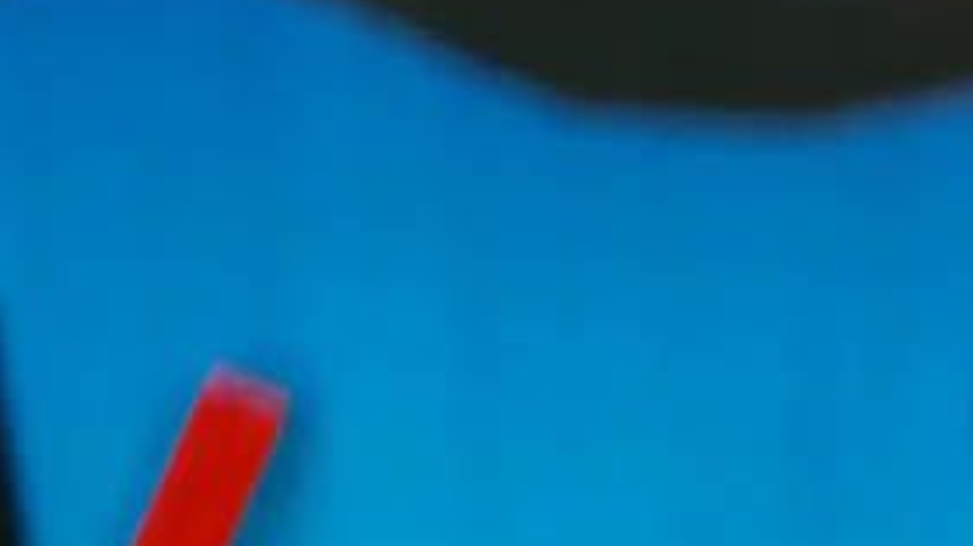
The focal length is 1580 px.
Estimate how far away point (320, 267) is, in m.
0.30
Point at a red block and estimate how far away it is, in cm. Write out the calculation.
Location: (225, 446)
Edges: (162, 483), (239, 517)
Apparent span = √((239 − 162)² + (517 − 483)²) = 84 px
True span ≈ 1.6 cm
Depth = focal length × true span / apparent span = 1580 × 1.6 / 84 = 30.1 cm
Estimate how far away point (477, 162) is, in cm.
30.1
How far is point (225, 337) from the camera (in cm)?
30.3
